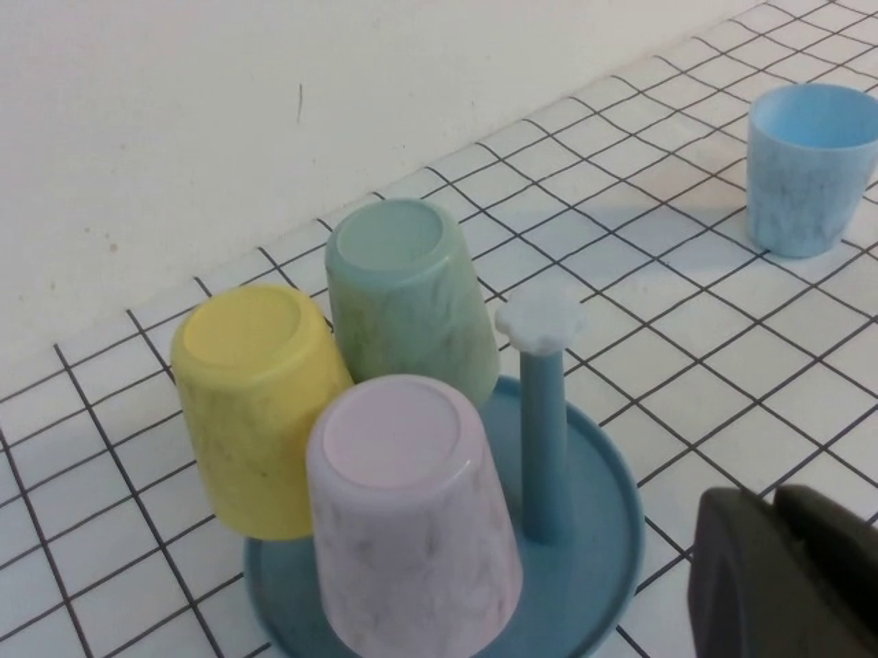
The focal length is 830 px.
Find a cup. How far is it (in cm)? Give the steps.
Pixel: (812, 151)
Endpoints: (812, 84), (812, 255)
Apparent size = 255 - 84 = 171 px
Physical size ≈ 10.7 cm
Distance from the camera = focal length * physical size / apparent size = 830 * 10.7 / 171 = 51.9 cm
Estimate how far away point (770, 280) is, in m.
0.534
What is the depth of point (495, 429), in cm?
45.9
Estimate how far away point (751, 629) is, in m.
0.077
